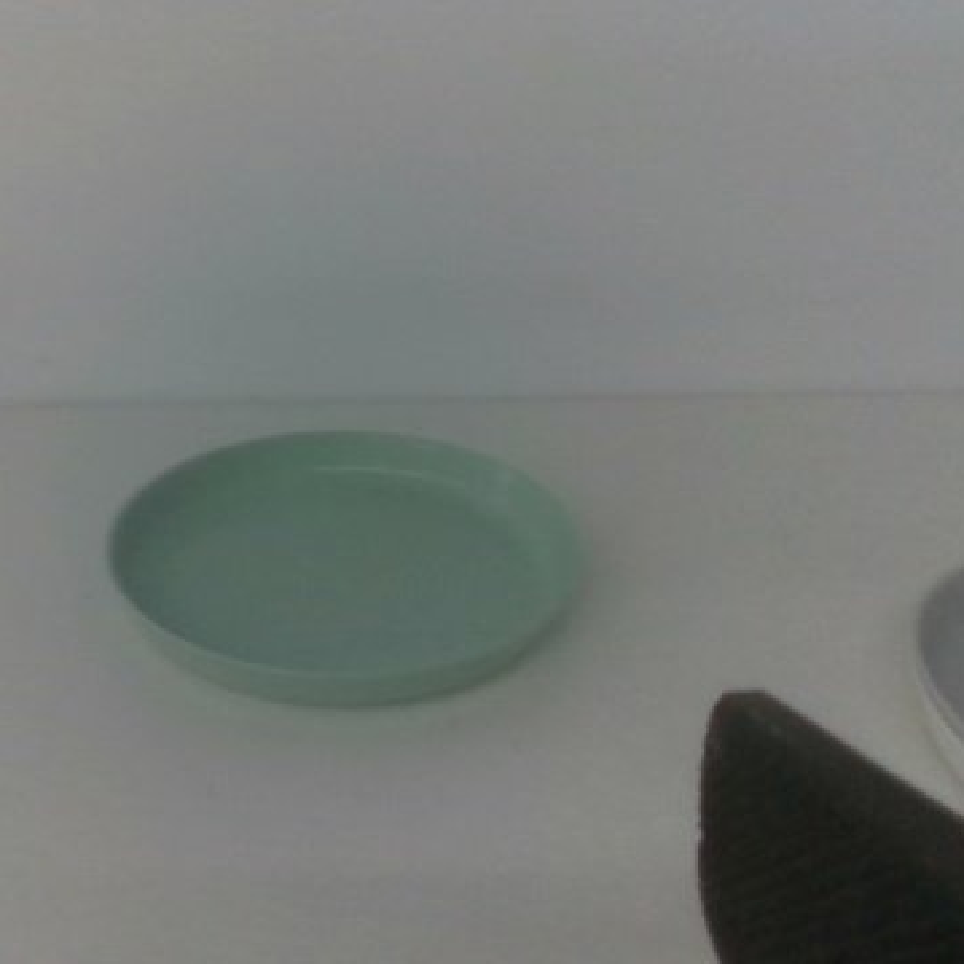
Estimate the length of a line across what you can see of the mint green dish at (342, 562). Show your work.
Actual span ≈ 17.8 cm
Edges: (111, 569), (575, 569)
Apparent span = 575 − 111 = 464 px
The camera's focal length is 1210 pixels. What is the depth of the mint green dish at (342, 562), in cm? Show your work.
Distance from the camera = focal length × actual span / apparent span = 1210 × 17.8 / 464 = 46.4 cm
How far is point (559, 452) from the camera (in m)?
0.58
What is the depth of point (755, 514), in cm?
52.5
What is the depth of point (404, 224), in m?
0.59
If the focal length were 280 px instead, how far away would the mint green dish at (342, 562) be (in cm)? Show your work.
Distance from the camera = focal length × actual span / apparent span = 280 × 17.8 / 464 = 10.7 cm
